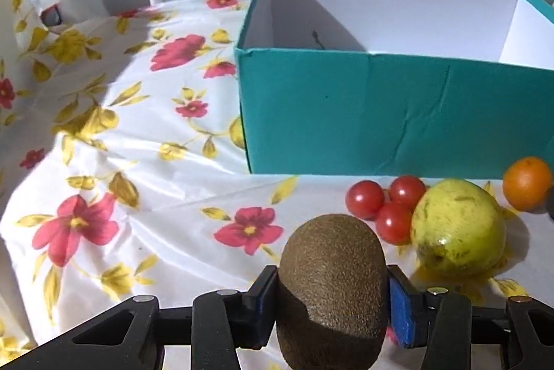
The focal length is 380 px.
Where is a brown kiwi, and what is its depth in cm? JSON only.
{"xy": [332, 316], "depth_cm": 11.5}
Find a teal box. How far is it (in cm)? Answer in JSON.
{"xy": [369, 69], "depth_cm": 21.1}
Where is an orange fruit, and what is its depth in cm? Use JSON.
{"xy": [528, 179], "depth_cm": 24.9}
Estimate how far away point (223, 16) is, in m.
0.475
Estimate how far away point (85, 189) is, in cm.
26.5
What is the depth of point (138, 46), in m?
0.430
